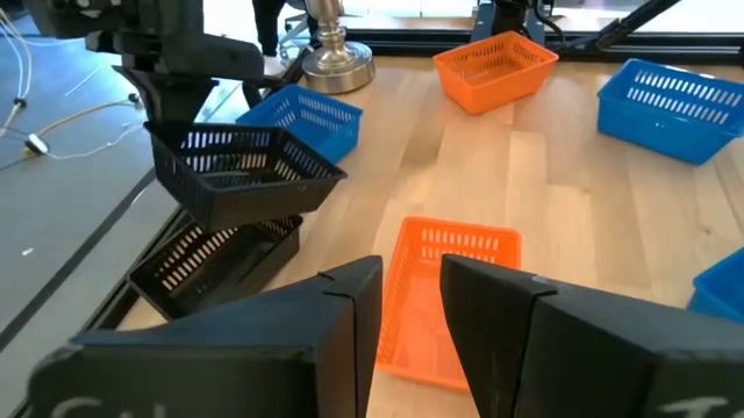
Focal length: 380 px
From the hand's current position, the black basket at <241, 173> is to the left.
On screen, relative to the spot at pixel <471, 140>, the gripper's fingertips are lower.
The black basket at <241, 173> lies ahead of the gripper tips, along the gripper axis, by 29 cm.
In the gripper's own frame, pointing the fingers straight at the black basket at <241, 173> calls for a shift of 15 cm left and 4 cm down.
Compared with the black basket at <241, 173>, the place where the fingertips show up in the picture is lower.
